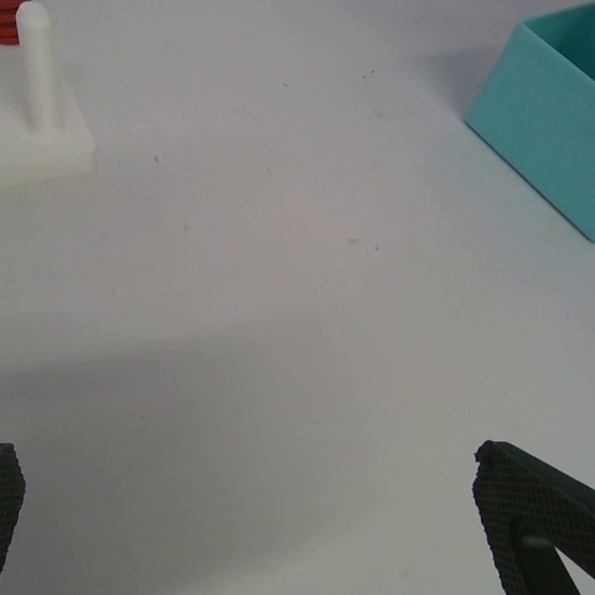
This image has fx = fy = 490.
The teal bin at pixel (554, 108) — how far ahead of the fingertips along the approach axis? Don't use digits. ten inches
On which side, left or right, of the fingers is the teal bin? right
